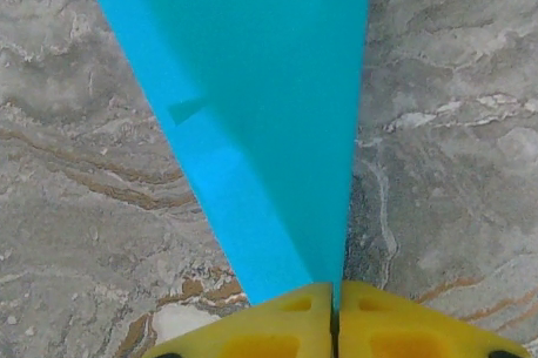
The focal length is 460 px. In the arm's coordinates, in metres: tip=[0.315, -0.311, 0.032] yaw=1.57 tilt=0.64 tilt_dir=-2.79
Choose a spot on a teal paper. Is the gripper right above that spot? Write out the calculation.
Teal paper: pixel (235, 4)
Spot straight below the gripper: (346, 296)
Gap right in the image ~ -0.026 m
Gap up in the image ~ 0.069 m
Image right, in the arm's axes = (cos(yaw), sin(yaw)) = (cos(1.57), sin(1.57)) = (0.001, 1.000)
Image up, in the arm's axes = (-sin(yaw), cos(yaw)) = (-1.000, 0.001)
Move = gap right * image right + gap up * image up = -0.026 * (0.001, 1.000) + 0.069 * (-1.000, 0.001) = (-0.069, -0.026) m
Target = tip + move = (0.315, -0.311) + (-0.069, -0.026) = (0.246, -0.337) m
Distance to move = sqrt((-0.069)**2 + (-0.026)**2) = 0.074 m
Lined up (within 0.02 m)? 0.074 >= 0.02, so no
